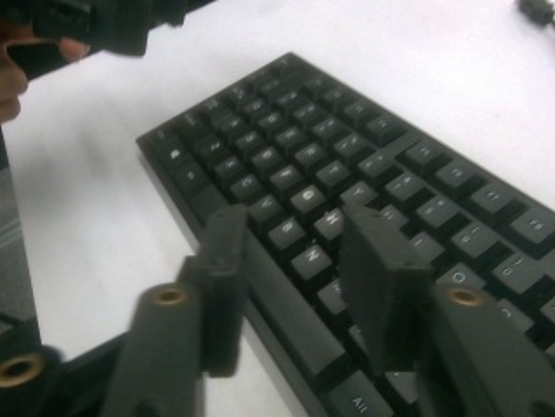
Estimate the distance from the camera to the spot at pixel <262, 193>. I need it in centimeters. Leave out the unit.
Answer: 19.2
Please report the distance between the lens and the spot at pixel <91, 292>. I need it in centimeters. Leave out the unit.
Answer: 19.4
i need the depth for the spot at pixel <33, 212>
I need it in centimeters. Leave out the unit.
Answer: 23.9
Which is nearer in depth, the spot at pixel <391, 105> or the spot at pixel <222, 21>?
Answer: spot at pixel <391, 105>
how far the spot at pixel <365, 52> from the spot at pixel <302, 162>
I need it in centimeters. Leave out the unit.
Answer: 14.2
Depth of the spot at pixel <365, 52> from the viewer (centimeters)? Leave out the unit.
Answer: 29.0
